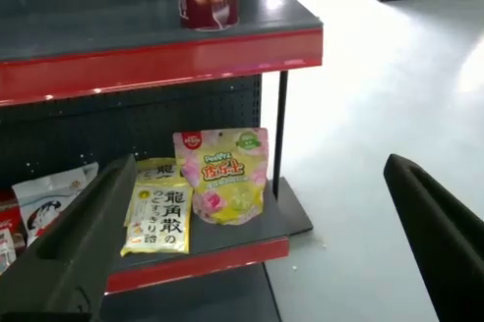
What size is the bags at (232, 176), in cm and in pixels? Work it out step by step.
Actual size ≈ 16.1 cm
Opposite edges: (184, 176), (267, 176)
Size in the image = 267 − 184 = 83 px
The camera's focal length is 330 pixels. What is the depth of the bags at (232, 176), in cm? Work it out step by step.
Depth = focal length × actual size / size in the image = 330 × 16.1 / 83 = 64.0 cm
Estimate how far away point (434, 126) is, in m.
1.789
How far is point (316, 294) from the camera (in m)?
1.148
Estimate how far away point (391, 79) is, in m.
2.080
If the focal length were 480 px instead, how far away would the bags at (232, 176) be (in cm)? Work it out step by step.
Depth = focal length × actual size / size in the image = 480 × 16.1 / 83 = 93.1 cm
